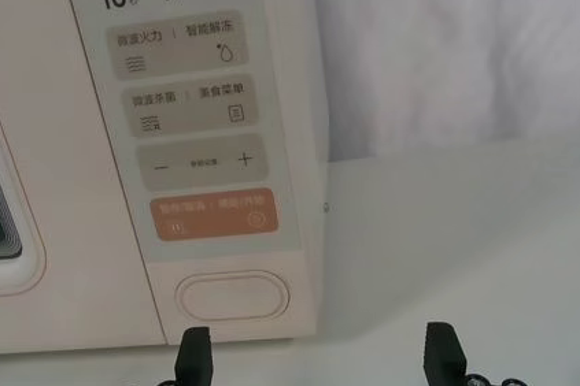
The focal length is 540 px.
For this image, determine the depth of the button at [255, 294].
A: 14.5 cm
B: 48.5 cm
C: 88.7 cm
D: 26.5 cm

D

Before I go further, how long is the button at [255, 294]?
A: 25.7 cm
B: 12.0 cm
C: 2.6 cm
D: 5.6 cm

D

